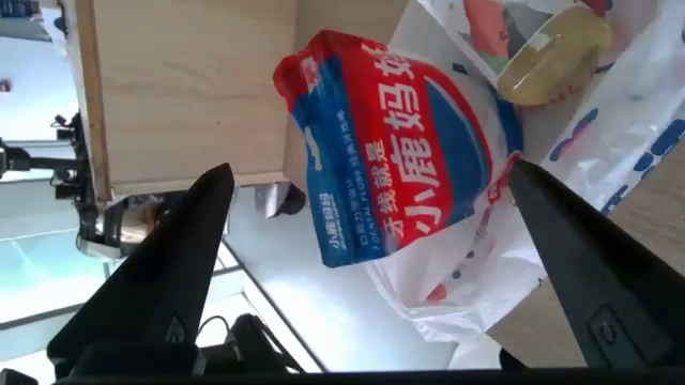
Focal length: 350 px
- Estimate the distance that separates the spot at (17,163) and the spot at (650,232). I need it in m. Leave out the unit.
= 1.701
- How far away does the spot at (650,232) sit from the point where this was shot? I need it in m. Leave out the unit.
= 0.202
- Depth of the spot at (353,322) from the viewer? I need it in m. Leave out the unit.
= 1.676
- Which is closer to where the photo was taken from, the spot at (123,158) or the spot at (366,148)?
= spot at (366,148)
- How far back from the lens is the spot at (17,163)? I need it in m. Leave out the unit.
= 1.237
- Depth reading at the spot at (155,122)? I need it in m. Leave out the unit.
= 0.441
